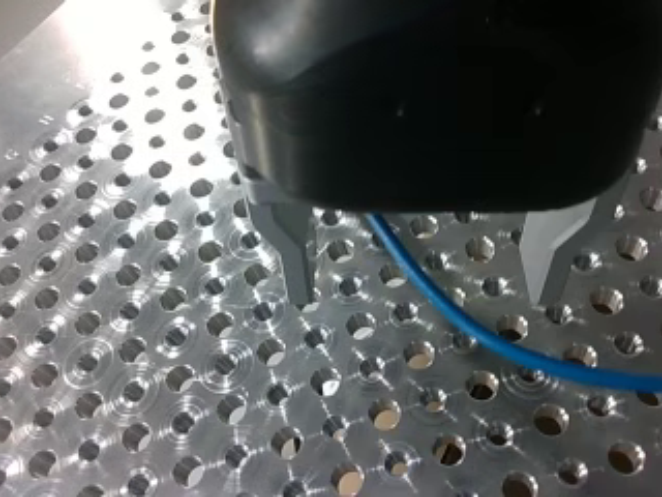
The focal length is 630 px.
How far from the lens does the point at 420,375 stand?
0.583 feet

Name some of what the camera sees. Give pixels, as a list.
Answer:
- blue cable [549, 365]

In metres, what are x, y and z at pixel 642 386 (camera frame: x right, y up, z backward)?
(0.083, -0.037, -0.162)

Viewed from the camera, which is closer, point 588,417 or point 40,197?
point 588,417

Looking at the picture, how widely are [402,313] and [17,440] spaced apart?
12.1cm

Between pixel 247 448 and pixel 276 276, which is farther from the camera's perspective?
pixel 276 276

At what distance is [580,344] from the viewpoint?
0.567 ft

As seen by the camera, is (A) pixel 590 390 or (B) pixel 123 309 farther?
(B) pixel 123 309

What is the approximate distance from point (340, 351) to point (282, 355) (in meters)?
0.018

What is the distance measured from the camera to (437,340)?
0.182 m

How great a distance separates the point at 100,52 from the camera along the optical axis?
0.930 ft

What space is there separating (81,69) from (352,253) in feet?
0.513

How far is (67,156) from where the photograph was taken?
0.832 feet

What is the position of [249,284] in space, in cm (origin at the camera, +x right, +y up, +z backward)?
(-2.6, -1.2, -20.6)

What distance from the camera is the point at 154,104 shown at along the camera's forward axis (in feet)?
0.851

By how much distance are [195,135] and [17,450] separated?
12.3 cm

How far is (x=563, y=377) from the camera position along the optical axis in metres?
0.169

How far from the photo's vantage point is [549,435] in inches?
6.39
